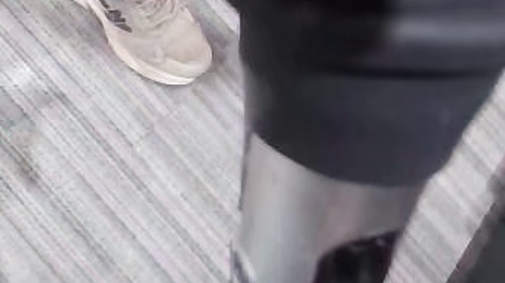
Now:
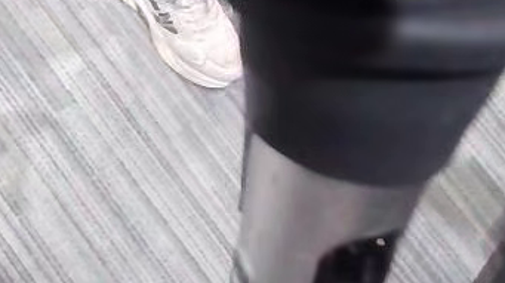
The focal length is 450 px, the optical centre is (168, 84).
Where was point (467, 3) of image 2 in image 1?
on the gripper
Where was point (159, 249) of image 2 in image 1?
[127, 266]
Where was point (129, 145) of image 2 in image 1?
[87, 157]
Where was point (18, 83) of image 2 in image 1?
out of view
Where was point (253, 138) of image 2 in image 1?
on the gripper
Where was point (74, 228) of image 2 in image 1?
[33, 254]
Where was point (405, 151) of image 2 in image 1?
on the gripper
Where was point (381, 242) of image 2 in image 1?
on the gripper
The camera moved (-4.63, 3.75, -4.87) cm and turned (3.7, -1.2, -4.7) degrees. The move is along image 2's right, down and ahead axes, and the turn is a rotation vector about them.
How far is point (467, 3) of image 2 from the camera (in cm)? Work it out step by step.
Match in image 1: it moves with the camera, so can't triangulate
Depth ≈ 6.2 cm
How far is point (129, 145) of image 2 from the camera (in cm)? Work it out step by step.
Match in image 1: (87, 157)
Lens distortion: small
Corrected for the turn = (87, 157) rotated by (-3.7, 1.2, 4.7) degrees = (89, 180)
Parallax in x = 89 - 129 = -40 px
Pixels from centre = 89 - 168 = -79 px
Depth = (focal length × move right - pixels from centre × move ahead) / parallax = (450 × (-4.63) - (-79) × (-4.87)) / (-40) = (-2083.5 - 384.73) / (-40) = -2468.23 / (-40) = 61.7 cm
